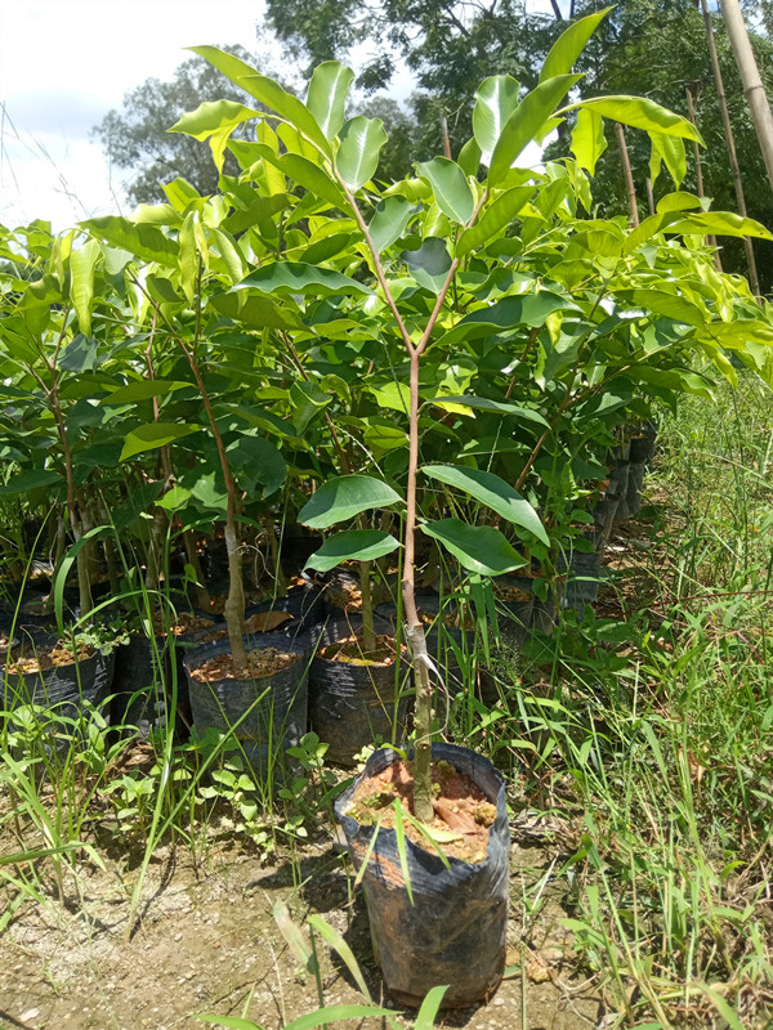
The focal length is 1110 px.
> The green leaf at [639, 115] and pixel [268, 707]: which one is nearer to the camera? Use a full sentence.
The green leaf at [639, 115] and pixel [268, 707] differ in depth, and the closer of them is the green leaf at [639, 115].
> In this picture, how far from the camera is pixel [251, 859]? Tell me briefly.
From the lens, pixel [251, 859] is about 1.40 metres away.
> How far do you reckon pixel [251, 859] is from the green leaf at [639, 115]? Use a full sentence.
A straight line from pixel [251, 859] to the green leaf at [639, 115] would be 0.99 metres long.
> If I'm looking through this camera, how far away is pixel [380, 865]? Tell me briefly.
Looking through the camera, pixel [380, 865] is about 1.22 metres away.
